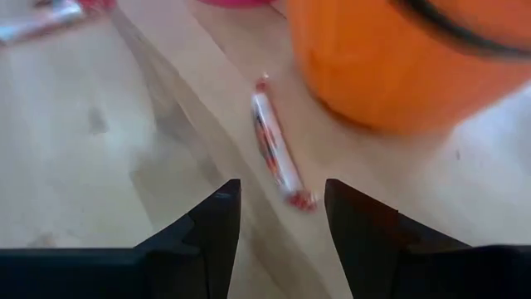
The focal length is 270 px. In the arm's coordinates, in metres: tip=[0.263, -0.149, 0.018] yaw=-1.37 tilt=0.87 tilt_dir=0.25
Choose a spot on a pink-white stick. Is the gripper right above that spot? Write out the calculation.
Pink-white stick: pixel (278, 154)
Going straight down, the gripper lands at: (289, 215)
Error right in the image ≈ -0.006 m
Error up in the image ≈ 0.033 m
Image right, in the arm's axes = (cos(yaw), sin(yaw)) = (cos(-1.37), sin(-1.37)) = (0.199, -0.980)
Image up, in the arm's axes = (-sin(yaw), cos(yaw)) = (0.980, 0.199)
Move = error right × image right + error up × image up = -0.006 × (0.199, -0.980) + 0.033 × (0.980, 0.199) = (0.031, 0.012) m
Target = tip + move = (0.263, -0.149) + (0.031, 0.012) = (0.294, -0.137) m
Distance to move = √(0.031² + 0.012²) = 0.033 m
Lined up (within 0.02 m)? 0.033 ≥ 0.02, so no
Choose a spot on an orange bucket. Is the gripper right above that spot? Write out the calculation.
Orange bucket: pixel (415, 57)
Going straight down, the gripper lands at: (289, 215)
Error right in the image ≈ 0.041 m
Error up in the image ≈ 0.032 m
Image right, in the arm's axes = (cos(yaw), sin(yaw)) = (cos(-1.37), sin(-1.37)) = (0.199, -0.980)
Image up, in the arm's axes = (-sin(yaw), cos(yaw)) = (0.980, 0.199)
Move = error right × image right + error up × image up = 0.041 × (0.199, -0.980) + 0.032 × (0.980, 0.199) = (0.040, -0.034) m
Target = tip + move = (0.263, -0.149) + (0.040, -0.034) = (0.303, -0.183) m
Distance to move = √(0.040² + (-0.034)²) = 0.052 m
Lined up (within 0.02 m)? 0.052 ≥ 0.02, so no
